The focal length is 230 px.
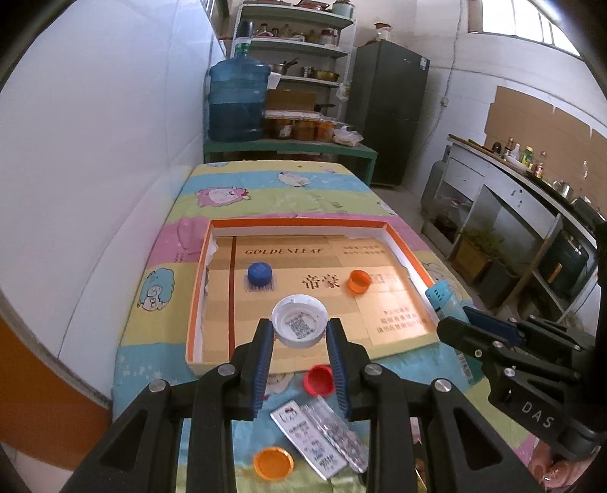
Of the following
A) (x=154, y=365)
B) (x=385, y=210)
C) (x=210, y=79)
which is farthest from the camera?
(x=210, y=79)

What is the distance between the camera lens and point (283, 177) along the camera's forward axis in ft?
1.914

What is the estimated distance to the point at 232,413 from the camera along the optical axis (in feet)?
0.211

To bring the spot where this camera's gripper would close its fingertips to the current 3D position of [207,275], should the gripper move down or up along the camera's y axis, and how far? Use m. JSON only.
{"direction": "up", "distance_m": 0.022}

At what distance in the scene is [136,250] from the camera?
0.270 m

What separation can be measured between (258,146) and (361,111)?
134.9 cm

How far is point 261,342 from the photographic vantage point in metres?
0.098

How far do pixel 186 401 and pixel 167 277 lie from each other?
0.827 ft

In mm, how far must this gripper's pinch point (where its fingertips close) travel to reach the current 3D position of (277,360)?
92

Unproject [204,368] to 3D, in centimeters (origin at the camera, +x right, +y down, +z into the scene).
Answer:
(-8.1, 8.8, 17.3)

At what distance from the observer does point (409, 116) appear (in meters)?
1.677

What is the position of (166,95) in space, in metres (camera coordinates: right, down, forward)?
(-0.269, -0.340, 0.316)

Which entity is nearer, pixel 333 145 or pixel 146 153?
pixel 146 153

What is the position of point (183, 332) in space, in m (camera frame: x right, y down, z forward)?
(-0.124, 0.072, 0.218)

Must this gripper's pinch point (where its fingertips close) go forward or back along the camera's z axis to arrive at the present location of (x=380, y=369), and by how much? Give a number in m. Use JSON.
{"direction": "back", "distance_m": 0.054}

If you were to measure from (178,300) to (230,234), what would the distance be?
0.139m

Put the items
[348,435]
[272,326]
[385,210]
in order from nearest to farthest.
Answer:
1. [272,326]
2. [348,435]
3. [385,210]

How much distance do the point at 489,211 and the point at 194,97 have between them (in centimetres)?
162.9

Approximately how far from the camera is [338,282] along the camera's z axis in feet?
0.976

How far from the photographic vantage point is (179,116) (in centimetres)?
43.2

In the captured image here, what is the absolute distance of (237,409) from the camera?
0.210 ft

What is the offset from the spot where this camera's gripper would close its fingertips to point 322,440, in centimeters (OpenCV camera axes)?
(1.8, 10.8, 1.8)

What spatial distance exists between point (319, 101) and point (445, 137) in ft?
4.105

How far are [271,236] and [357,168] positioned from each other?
6.480 ft

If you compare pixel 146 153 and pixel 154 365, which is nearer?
pixel 154 365

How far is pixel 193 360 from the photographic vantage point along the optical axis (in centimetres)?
17.6

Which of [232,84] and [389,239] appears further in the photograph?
[232,84]
